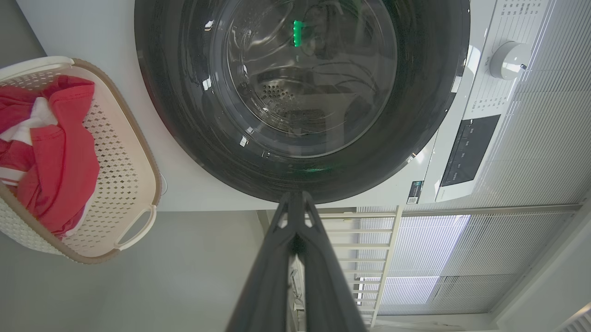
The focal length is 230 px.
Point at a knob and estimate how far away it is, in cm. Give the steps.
Location: (509, 61)
Edges: (505, 79), (515, 41)
Size in pixels = sqrt((515 - 505)^2 + (79 - 41)^2) = 39 px
True size ≈ 5.4 cm
Distance = focal length * true size / size in pixels = 230 * 5.4 / 39 = 31.8 cm
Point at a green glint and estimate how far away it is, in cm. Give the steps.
Location: (298, 24)
Edges: (297, 46), (299, 21)
Size in pixels = sqrt((299 - 297)^2 + (46 - 21)^2) = 25 px
True size ≈ 3.8 cm
Distance = focal length * true size / size in pixels = 230 * 3.8 / 25 = 35.0 cm
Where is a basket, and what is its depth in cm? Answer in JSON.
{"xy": [126, 195], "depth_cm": 44.6}
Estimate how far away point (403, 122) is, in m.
0.361
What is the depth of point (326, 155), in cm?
41.3
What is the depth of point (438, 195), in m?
0.483
